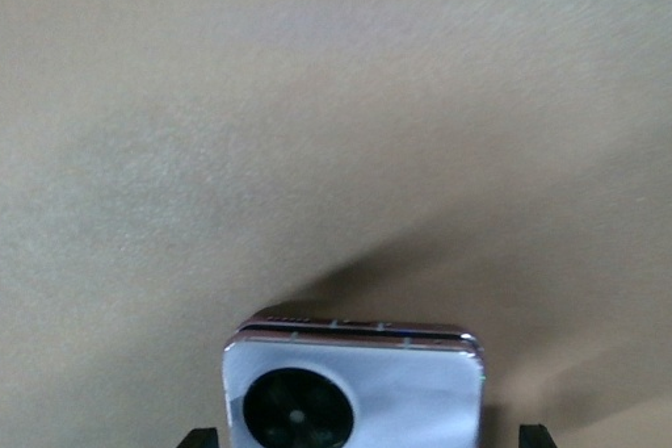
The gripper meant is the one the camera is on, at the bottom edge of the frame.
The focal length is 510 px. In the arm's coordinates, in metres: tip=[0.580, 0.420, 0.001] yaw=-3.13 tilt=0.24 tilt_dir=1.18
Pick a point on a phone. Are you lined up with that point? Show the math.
Phone: pixel (355, 415)
Spot straight below the gripper: (370, 435)
Error right in the image ≈ -0.002 m
Error up in the image ≈ 0.019 m
Image right, in the arm's axes = (cos(yaw), sin(yaw)) = (cos(-3.13), sin(-3.13)) = (-1.000, -0.012)
Image up, in the arm's axes = (-sin(yaw), cos(yaw)) = (0.012, -1.000)
Move = error right × image right + error up × image up = -0.002 × (-1.000, -0.012) + 0.019 × (0.012, -1.000) = (0.002, -0.019) m
Goal = tip + move = (0.580, 0.420) + (0.002, -0.019) = (0.582, 0.401) m
Distance to move = √(0.002² + (-0.019)²) = 0.019 m
Lined up (within 0.02 m)? 0.019 < 0.02, so yes
